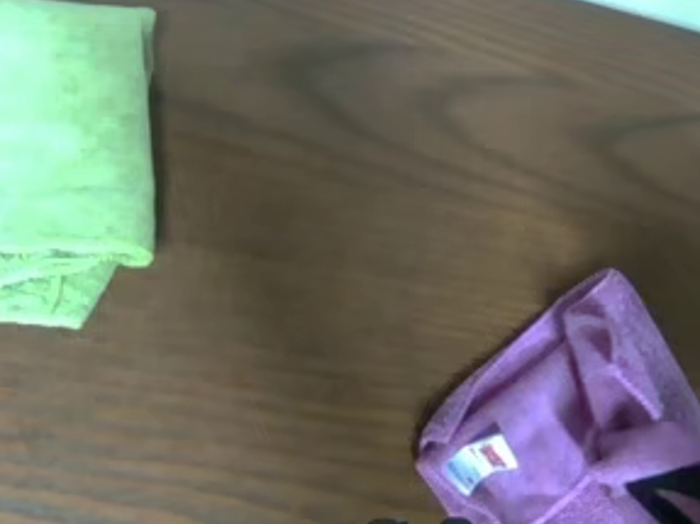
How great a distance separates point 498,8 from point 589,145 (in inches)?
4.13

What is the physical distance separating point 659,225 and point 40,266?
1.176 ft

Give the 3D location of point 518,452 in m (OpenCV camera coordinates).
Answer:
(0.090, 0.101, 0.413)

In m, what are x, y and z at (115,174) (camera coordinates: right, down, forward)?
(-0.107, -0.040, 0.375)

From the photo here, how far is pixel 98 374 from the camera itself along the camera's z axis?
38.2 centimetres

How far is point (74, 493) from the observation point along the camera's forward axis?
1.197 ft

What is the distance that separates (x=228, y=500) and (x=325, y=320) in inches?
4.00

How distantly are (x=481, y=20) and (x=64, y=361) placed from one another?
316 mm

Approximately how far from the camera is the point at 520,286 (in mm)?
453

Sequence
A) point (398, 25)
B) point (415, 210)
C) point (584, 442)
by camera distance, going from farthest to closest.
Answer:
point (398, 25)
point (415, 210)
point (584, 442)

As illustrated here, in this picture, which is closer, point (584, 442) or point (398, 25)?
point (584, 442)

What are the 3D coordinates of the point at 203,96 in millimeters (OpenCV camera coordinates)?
(-77, -89, 434)

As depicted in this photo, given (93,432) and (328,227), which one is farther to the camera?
(328,227)

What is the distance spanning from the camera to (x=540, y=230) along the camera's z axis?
46.7cm

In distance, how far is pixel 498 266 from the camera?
1.484 ft

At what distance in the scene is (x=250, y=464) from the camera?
387 millimetres

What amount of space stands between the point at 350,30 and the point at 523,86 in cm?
11.3

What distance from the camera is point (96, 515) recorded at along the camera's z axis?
0.364 meters

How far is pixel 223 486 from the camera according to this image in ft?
1.252

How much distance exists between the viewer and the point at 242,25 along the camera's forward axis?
452 mm

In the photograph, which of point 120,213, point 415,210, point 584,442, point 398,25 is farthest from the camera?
point 398,25

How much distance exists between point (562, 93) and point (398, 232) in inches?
6.00
